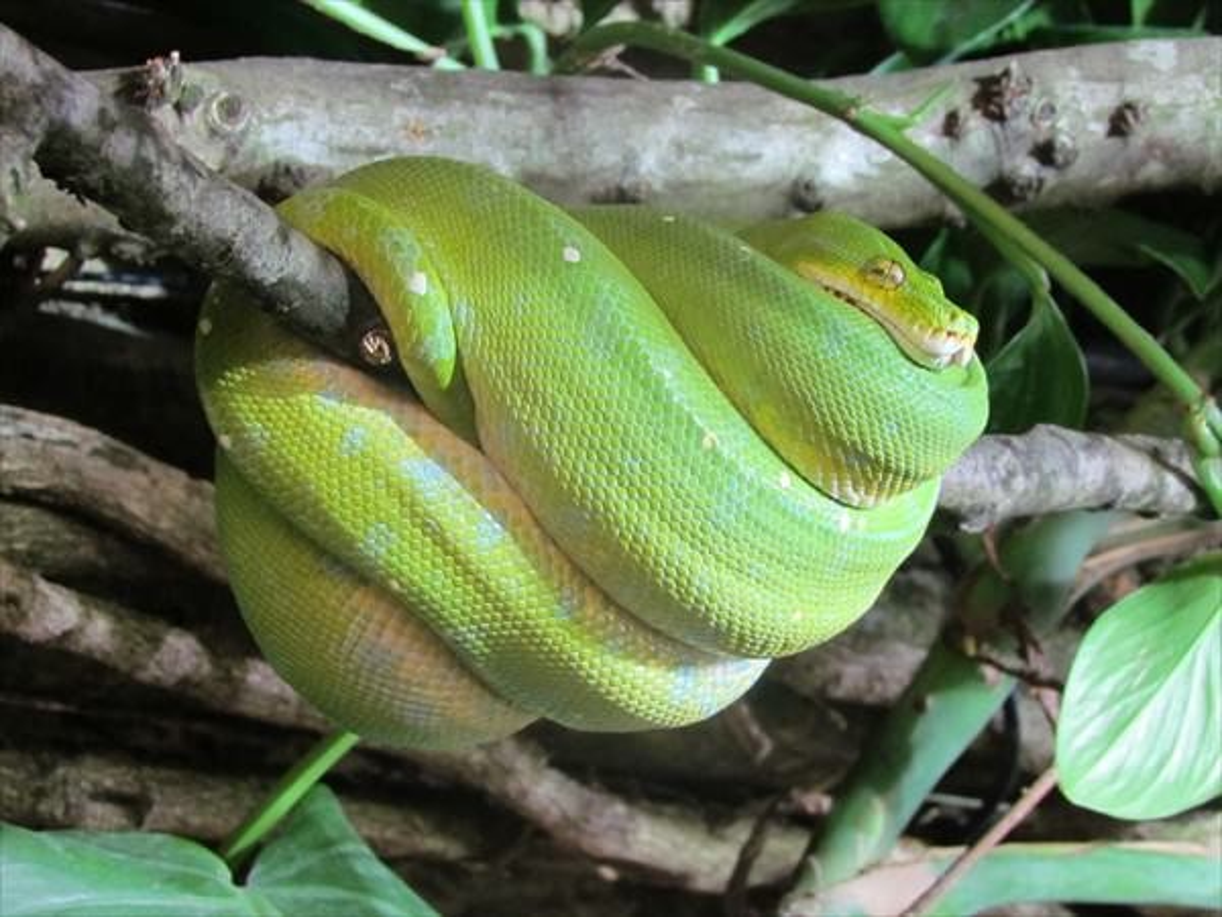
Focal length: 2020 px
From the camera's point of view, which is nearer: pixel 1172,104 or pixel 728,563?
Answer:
Pixel 728,563
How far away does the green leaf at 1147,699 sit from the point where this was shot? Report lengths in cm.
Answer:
50.3 centimeters
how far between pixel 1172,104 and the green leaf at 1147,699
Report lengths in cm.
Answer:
18.0 centimeters
